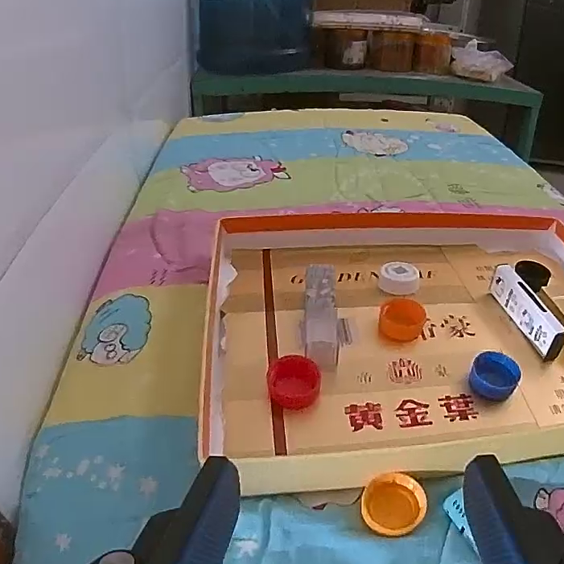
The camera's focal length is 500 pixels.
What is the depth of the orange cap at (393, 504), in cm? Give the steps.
Actual size ≈ 3.1 cm
Endpoints: (360, 504), (426, 504)
Apparent size = 426 − 360 = 66 px
Depth = focal length × actual size / apparent size = 500 × 3.1 / 66 = 23.5 cm
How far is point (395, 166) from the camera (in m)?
0.56
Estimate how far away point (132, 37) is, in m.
0.45
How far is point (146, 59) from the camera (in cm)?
52.9
